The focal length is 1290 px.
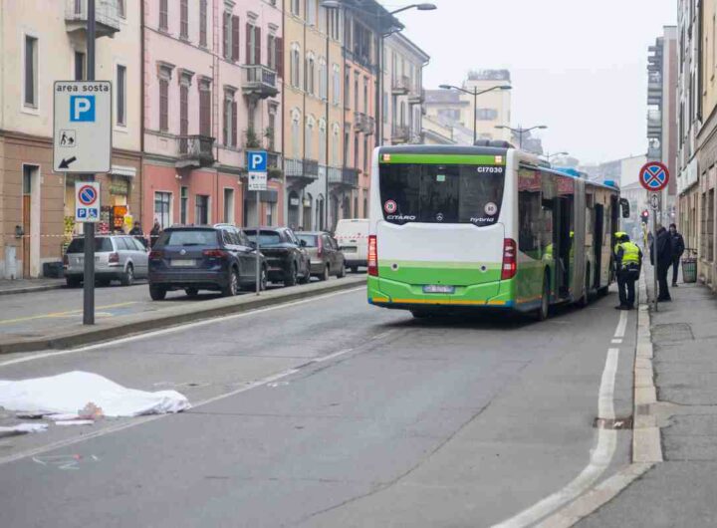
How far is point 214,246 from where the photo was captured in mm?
28906

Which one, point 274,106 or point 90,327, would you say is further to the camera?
point 274,106

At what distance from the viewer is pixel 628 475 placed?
8.32 metres

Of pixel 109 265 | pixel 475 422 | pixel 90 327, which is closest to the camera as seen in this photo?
pixel 475 422

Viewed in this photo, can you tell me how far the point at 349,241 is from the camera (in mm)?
49656

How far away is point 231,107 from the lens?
5794 cm

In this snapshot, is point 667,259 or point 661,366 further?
point 667,259

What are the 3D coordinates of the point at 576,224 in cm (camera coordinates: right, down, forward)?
(436, -79, 2584)

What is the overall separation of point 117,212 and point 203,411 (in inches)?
1342

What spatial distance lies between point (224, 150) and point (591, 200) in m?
30.7

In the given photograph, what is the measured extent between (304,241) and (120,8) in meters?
12.2

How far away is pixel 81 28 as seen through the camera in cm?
4166

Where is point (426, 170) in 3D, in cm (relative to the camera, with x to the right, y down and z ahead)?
(107, -147, 2031)

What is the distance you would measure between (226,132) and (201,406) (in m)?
46.5

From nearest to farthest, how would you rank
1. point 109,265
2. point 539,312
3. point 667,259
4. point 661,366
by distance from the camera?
1. point 661,366
2. point 539,312
3. point 667,259
4. point 109,265

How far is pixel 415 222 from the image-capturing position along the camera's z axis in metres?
20.2

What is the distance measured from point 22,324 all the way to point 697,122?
25.3 metres

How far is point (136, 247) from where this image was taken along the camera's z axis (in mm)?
40281

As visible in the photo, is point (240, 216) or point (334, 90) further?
point (334, 90)

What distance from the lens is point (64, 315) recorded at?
23188mm

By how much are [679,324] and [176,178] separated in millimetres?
32557

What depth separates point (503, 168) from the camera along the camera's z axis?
2009 cm

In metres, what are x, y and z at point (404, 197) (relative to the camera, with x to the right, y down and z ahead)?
(0.73, -1.05, 20.36)
